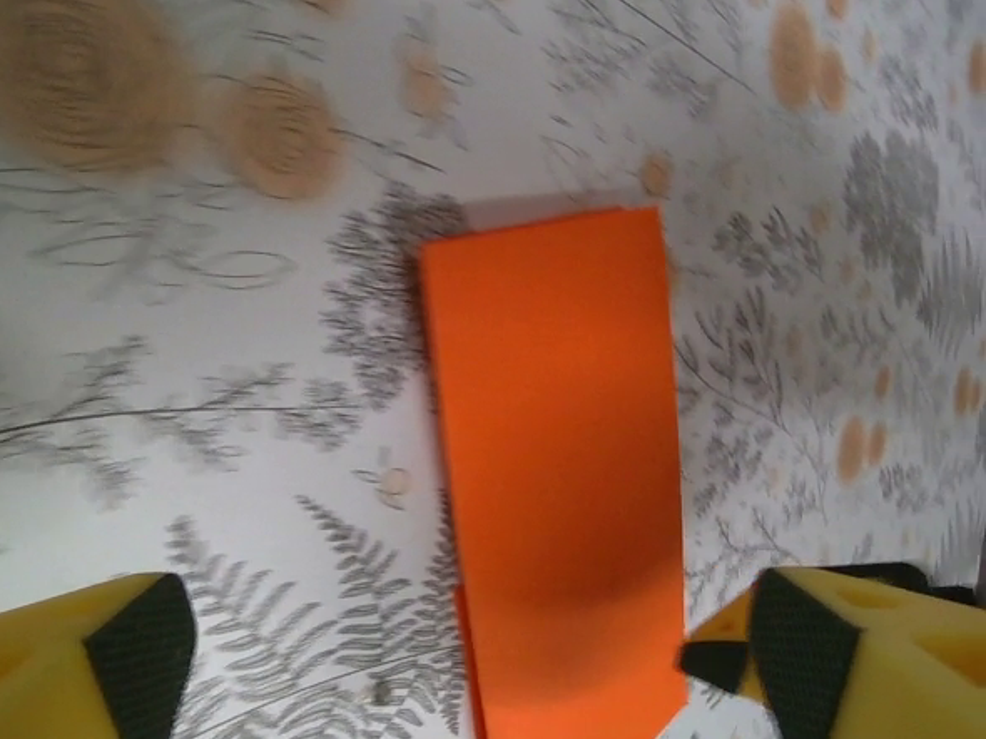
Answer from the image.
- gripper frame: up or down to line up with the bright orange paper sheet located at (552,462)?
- Down.
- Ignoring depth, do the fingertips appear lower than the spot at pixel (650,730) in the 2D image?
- No.
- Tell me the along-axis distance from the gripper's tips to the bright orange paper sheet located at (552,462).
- 9.7 centimeters.
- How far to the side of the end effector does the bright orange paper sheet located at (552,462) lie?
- 2.7 centimeters to the right.
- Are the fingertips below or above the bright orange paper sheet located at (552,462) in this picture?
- Below.
